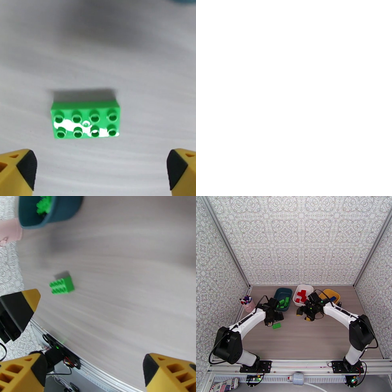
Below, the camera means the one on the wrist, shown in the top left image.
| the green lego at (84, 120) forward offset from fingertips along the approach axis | 0.059 metres. |
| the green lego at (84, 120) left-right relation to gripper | Left. |
